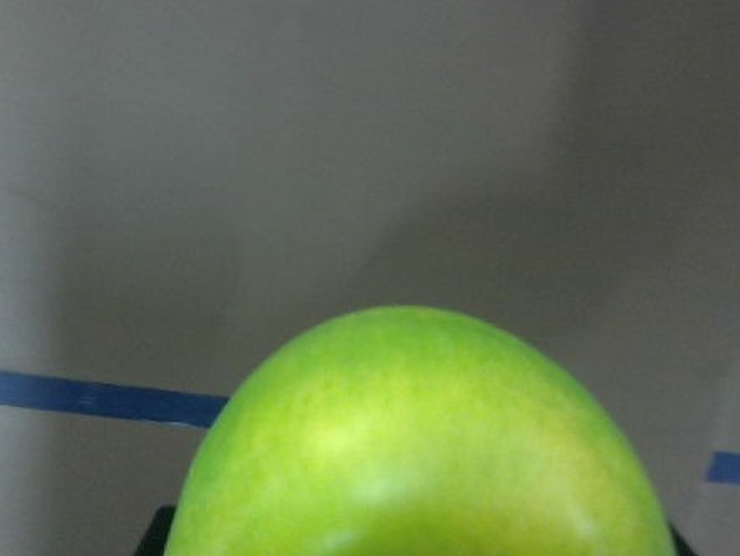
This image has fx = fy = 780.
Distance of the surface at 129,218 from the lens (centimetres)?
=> 20.8 cm
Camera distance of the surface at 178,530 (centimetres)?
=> 14.0 cm
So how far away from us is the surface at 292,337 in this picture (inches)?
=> 8.6 in
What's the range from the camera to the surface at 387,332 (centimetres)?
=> 15.2 cm
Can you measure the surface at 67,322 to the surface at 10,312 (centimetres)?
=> 1.6 cm
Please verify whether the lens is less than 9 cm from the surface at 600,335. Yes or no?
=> no
